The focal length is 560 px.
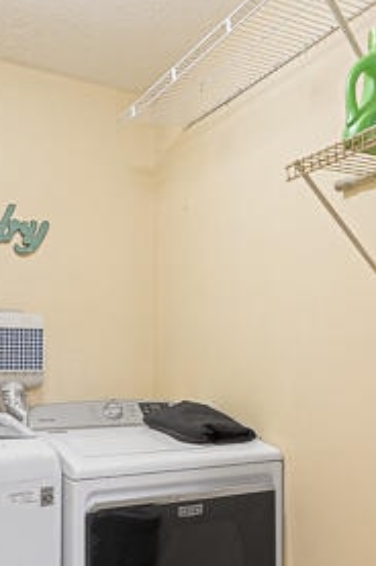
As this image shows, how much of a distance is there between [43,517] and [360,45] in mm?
1521

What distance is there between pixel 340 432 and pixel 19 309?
4.25 ft

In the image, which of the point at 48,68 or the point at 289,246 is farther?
the point at 48,68

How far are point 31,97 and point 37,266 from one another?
672mm

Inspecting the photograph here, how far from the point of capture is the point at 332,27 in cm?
174

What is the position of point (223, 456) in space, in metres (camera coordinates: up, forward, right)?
(-0.52, 1.62, 0.11)

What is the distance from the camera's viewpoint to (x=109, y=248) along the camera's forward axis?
8.03 feet

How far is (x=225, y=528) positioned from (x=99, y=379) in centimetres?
95

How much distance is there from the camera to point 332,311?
64.1 inches

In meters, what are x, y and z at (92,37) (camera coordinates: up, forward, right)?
(0.86, 2.13, -0.34)

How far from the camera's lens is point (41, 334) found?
2184 mm

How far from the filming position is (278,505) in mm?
1708

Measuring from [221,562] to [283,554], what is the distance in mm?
240

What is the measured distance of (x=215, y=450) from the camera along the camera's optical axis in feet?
5.42

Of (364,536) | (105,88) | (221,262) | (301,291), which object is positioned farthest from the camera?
(105,88)

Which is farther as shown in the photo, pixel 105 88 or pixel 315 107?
pixel 105 88

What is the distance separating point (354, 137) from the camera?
123 centimetres

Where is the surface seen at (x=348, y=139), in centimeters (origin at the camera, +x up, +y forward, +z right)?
(29, 125, 34)

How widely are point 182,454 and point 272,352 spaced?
0.47 metres

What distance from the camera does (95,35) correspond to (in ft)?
6.94

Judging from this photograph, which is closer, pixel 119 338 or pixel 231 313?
pixel 231 313

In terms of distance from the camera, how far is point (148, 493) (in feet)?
4.92

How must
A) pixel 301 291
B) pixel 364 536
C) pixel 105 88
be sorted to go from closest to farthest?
pixel 364 536, pixel 301 291, pixel 105 88
